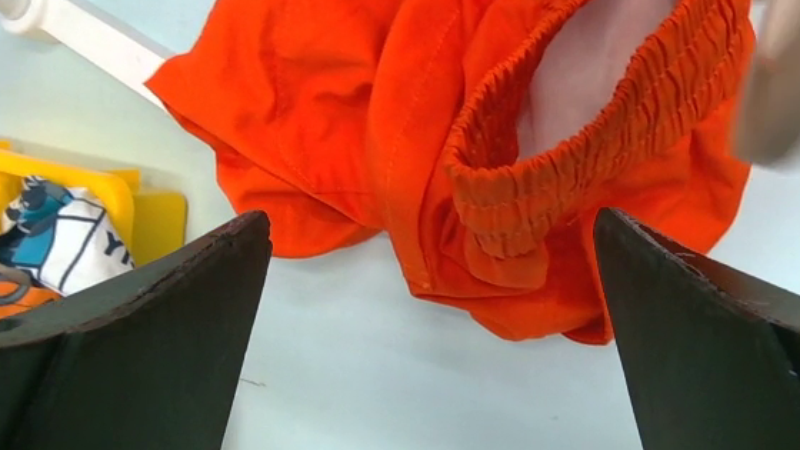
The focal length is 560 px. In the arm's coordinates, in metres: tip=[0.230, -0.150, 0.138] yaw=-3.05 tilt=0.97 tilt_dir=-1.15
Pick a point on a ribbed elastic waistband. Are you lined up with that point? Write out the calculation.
Ribbed elastic waistband: at (685, 70)
Where the gripper would land if lowered vertically: (453, 221)
Offset right in the picture ~ 0.062 m
Offset up in the picture ~ 0.041 m
Picture right, in the arm's axes = (cos(yaw), sin(yaw)) = (cos(-3.05), sin(-3.05)) = (-0.996, -0.091)
Picture up, in the arm's axes = (-sin(yaw), cos(yaw)) = (0.091, -0.996)
Move = offset right * picture right + offset up * picture up = 0.062 * (-0.996, -0.091) + 0.041 * (0.091, -0.996) = (-0.058, -0.046) m
New position = tip + move = (0.230, -0.150) + (-0.058, -0.046) = (0.172, -0.196) m
Length of the move = sqrt((-0.058)**2 + (-0.046)**2) = 0.074 m
Lined up (within 0.02 m)? 0.074 >= 0.02, so no
